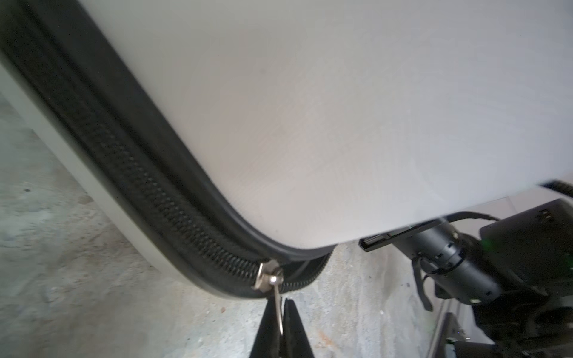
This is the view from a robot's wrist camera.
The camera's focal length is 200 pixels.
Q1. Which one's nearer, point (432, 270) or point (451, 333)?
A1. point (432, 270)

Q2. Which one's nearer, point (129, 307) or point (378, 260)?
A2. point (129, 307)

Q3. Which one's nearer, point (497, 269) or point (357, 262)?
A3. point (497, 269)

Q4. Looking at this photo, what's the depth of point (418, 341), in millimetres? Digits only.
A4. 329

